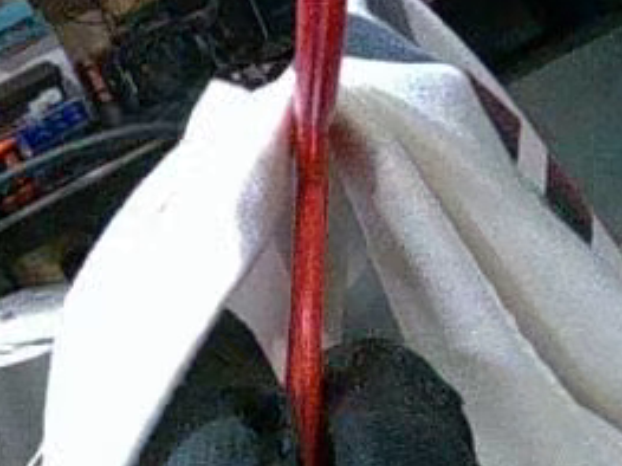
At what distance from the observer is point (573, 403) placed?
0.11 meters

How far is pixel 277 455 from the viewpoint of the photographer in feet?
0.22

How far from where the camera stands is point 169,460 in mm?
68

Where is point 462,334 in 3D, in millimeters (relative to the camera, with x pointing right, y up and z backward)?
(17, -12, -113)

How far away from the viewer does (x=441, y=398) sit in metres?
0.08

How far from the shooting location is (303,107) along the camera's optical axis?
0.10 meters

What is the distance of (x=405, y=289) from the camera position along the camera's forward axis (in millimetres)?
115

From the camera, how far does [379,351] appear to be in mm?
86

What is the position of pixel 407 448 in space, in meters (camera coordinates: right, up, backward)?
(0.007, -0.016, -0.071)

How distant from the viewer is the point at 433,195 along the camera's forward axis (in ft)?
0.39

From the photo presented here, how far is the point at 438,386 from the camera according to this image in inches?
3.30
